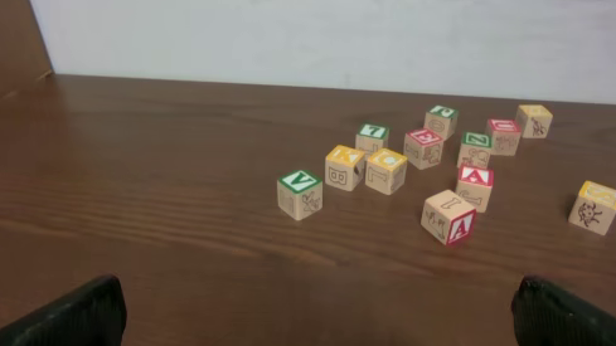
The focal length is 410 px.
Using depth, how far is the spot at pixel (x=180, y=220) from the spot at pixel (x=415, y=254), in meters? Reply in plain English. The segment joining the spot at pixel (x=180, y=220) and the spot at pixel (x=415, y=254) has a length of 0.204 m.
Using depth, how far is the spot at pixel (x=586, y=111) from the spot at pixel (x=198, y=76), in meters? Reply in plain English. The segment joining the spot at pixel (x=586, y=111) and the spot at pixel (x=198, y=76) has a length of 0.565 m.
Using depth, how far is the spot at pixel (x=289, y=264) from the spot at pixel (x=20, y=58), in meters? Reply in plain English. The segment joining the spot at pixel (x=289, y=264) and the spot at pixel (x=20, y=58) has a length of 0.569 m.
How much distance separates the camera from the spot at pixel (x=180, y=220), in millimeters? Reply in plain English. The range from the camera to the spot at pixel (x=180, y=220) is 368 mm.
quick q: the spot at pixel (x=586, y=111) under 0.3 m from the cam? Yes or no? No.
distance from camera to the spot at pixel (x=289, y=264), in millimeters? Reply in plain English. The spot at pixel (x=289, y=264) sits 324 mm from the camera.
